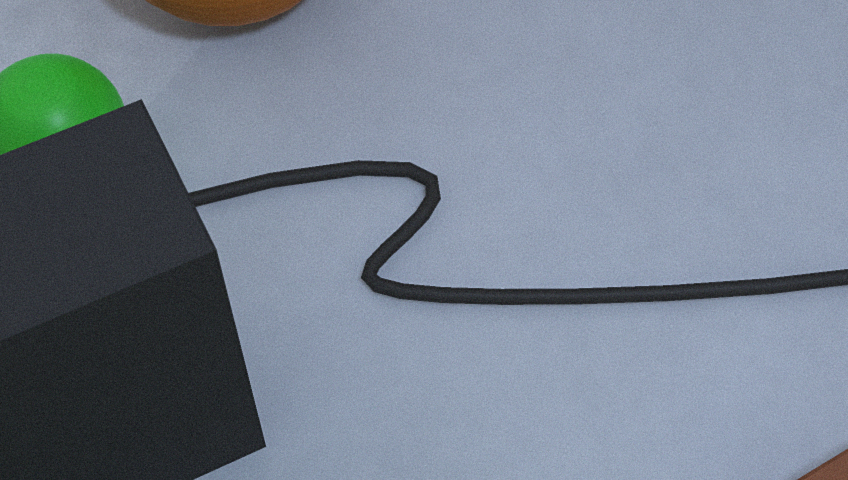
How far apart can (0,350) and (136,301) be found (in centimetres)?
2.8

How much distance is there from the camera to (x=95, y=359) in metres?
0.335

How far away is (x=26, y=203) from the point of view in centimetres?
32.8

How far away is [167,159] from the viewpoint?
333 millimetres

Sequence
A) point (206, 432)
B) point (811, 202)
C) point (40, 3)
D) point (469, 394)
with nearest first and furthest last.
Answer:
1. point (206, 432)
2. point (469, 394)
3. point (811, 202)
4. point (40, 3)

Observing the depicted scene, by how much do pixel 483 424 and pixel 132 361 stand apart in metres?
0.105

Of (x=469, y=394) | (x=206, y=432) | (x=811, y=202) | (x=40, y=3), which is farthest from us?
(x=40, y=3)

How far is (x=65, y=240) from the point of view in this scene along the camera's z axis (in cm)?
32.4

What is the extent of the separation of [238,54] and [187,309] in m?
0.152

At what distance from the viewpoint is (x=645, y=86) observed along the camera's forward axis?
463 millimetres

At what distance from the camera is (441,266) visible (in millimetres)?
434

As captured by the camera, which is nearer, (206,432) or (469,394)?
(206,432)

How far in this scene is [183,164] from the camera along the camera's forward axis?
17.81 inches

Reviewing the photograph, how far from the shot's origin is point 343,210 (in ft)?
1.456

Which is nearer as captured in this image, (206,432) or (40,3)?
(206,432)

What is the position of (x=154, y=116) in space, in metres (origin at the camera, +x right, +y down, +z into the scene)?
(-0.077, -0.035, 0.461)

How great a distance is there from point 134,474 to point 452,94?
0.147 meters

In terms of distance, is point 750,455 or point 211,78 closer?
point 750,455

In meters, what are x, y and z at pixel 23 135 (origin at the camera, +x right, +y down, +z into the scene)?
(-0.103, -0.027, 0.416)

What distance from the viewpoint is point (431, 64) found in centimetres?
46.9

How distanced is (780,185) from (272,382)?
0.150 meters

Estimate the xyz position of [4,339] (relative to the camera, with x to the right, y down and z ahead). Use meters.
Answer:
(-0.081, 0.019, 0.313)

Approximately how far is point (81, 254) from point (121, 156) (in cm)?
2.4
